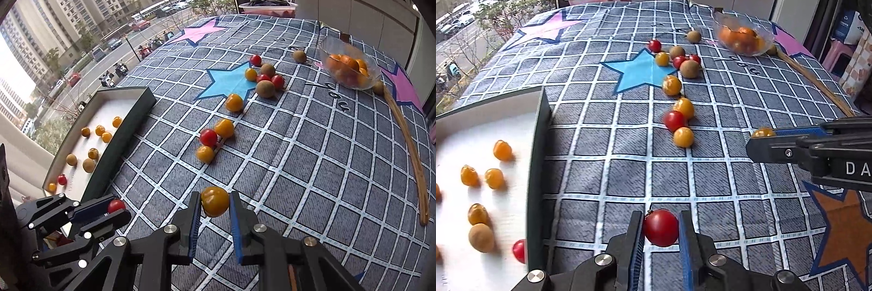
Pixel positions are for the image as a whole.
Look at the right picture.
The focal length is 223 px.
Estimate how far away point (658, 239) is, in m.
0.11
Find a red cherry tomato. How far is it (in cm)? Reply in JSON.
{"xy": [660, 226], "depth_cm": 11.2}
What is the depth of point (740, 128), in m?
0.25
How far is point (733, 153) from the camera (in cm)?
22.4
